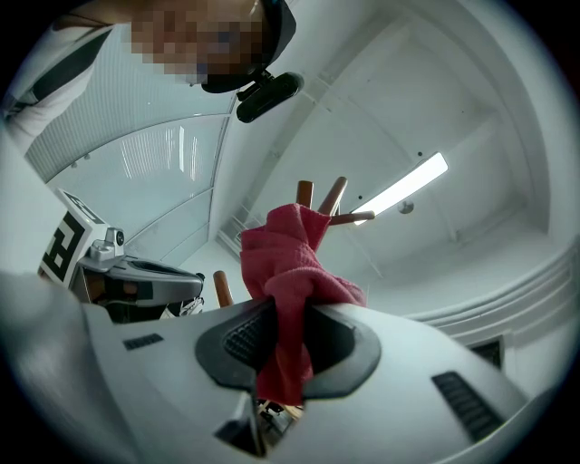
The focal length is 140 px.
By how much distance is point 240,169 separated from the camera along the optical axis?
2.078m

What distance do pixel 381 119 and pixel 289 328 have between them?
199.0 centimetres

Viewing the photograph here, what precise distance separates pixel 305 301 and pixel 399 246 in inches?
96.70

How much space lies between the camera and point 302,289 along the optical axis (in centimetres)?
9.1

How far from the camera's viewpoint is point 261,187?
101.96 inches

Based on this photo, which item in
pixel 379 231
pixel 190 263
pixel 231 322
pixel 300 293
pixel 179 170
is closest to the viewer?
pixel 231 322

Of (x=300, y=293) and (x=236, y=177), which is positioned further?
(x=236, y=177)

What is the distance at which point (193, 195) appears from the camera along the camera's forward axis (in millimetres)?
1723

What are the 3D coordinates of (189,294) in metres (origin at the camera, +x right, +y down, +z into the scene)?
(-0.116, 0.071, 0.129)

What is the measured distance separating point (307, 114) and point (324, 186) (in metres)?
1.035

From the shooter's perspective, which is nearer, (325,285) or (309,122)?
(325,285)

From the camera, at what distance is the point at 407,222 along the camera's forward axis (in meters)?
1.602

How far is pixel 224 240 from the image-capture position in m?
3.529

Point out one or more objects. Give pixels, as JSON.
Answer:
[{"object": "cloth", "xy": [288, 272]}]

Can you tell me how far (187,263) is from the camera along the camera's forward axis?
277.9 centimetres

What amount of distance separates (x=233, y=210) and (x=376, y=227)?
2906mm

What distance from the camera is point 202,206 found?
207.2 cm

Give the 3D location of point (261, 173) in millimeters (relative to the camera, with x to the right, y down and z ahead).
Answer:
(-548, -1089, 2403)
